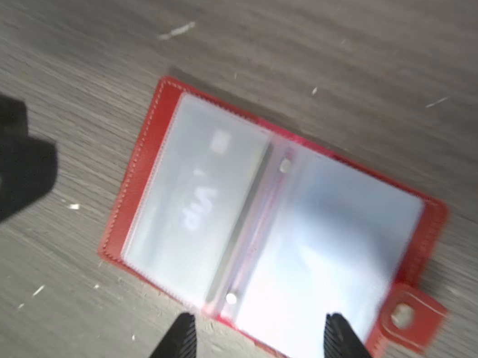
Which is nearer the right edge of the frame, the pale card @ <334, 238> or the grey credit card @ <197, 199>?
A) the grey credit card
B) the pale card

B

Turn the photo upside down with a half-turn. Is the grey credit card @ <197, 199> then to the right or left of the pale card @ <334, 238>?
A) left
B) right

B

